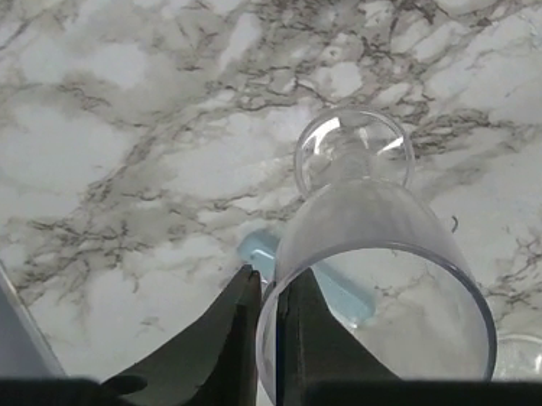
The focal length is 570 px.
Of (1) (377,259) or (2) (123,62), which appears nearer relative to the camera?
(1) (377,259)

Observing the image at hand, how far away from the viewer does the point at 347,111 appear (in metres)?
0.362

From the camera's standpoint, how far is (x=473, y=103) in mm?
344

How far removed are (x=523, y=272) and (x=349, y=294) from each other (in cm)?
11.2

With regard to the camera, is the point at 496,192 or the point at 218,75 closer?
the point at 496,192

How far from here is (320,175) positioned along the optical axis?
37.2 centimetres

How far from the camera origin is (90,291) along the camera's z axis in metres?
0.425

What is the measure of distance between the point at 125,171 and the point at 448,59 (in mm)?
230

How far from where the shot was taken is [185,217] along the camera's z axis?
1.309 ft

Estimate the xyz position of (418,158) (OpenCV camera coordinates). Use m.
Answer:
(0.094, -0.028, 0.356)

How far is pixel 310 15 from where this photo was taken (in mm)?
360

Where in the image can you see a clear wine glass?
(376, 273)

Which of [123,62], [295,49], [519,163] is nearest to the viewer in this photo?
[519,163]

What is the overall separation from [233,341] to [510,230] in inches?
11.74

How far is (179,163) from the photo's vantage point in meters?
0.394

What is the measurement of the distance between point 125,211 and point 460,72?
245 millimetres

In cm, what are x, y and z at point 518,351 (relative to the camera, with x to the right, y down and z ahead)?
(16.1, 9.7, 35.9)

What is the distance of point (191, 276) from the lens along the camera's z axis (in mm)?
405
